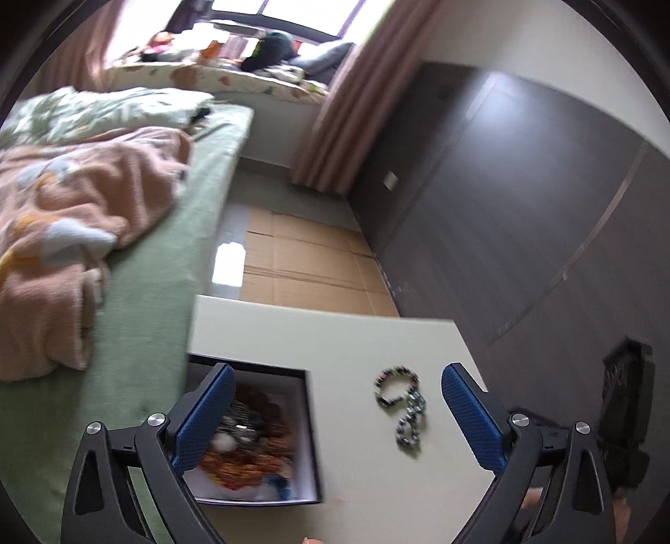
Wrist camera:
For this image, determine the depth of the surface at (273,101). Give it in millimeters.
About 1211 mm from the camera.
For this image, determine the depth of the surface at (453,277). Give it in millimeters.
About 891 mm from the camera.
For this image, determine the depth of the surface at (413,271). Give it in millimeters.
About 1103 mm from the camera.
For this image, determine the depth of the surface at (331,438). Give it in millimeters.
About 234 mm from the camera.
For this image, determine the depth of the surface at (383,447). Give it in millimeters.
About 246 mm from the camera.
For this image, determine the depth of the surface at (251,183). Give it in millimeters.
About 1432 mm from the camera.
